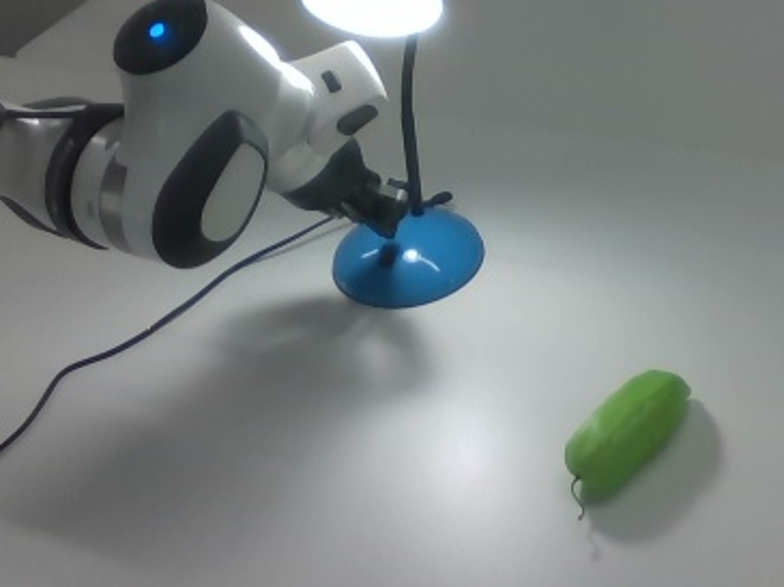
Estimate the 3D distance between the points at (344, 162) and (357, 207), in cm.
7.2
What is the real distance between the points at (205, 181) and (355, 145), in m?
0.20
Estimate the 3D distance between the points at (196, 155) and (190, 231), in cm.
4.9
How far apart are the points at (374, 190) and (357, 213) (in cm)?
4.1
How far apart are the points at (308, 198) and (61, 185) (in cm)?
20.2
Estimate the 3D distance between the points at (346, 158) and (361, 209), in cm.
7.9
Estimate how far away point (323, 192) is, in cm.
101.2
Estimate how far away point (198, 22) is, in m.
0.85
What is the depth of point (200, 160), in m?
0.85
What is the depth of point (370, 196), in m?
1.05
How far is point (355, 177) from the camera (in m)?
1.03
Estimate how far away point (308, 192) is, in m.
1.00
